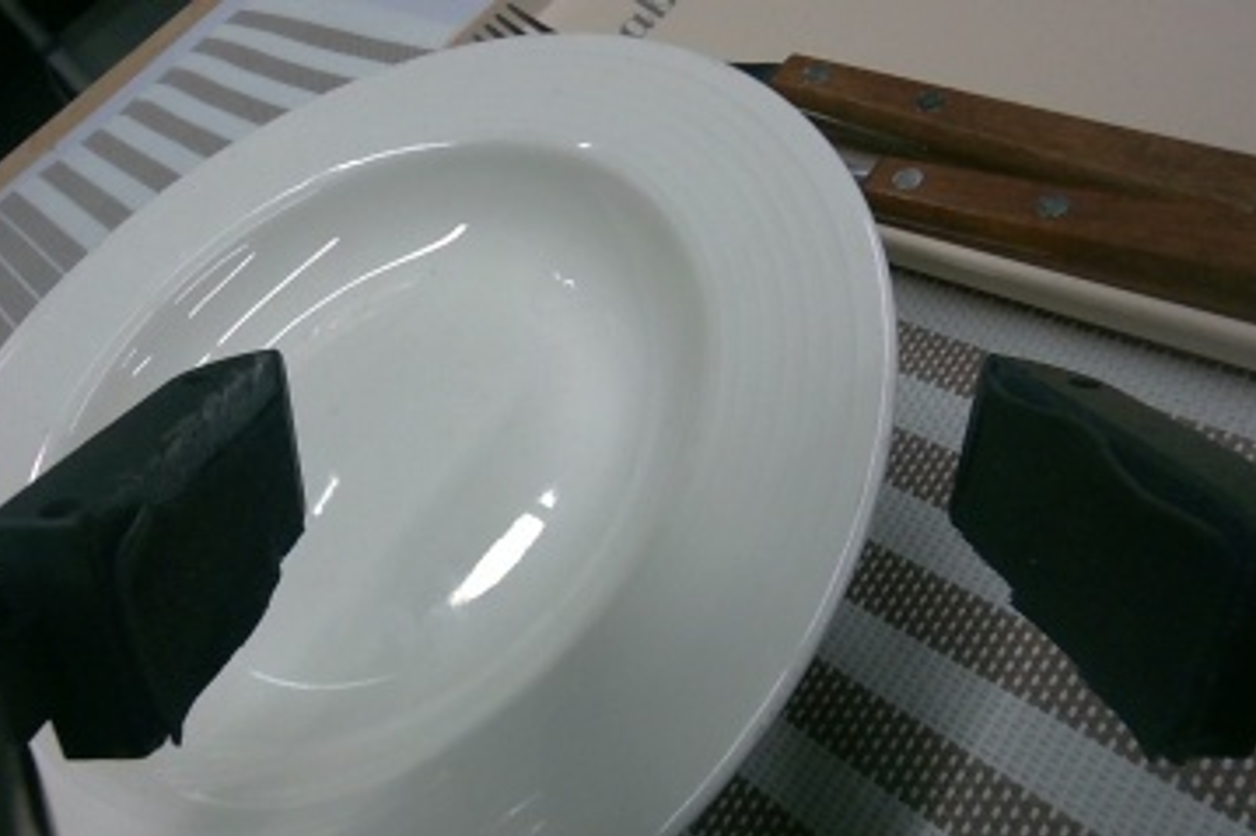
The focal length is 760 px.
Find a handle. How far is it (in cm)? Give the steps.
Location: (970, 131)
Edge pixels: (1018, 171), (1032, 110)
Size in pixels = √((1032 - 1018)² + (171 - 110)²) = 63 px
Real size ≈ 1.3 cm
Depth = focal length × real size / size in pixels = 760 × 1.3 / 63 = 15.7 cm
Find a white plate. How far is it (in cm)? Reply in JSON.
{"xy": [537, 243], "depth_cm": 18.4}
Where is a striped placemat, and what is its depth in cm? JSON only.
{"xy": [946, 736], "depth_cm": 11.3}
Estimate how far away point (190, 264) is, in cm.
20.2
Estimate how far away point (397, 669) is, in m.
0.140
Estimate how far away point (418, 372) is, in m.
0.182
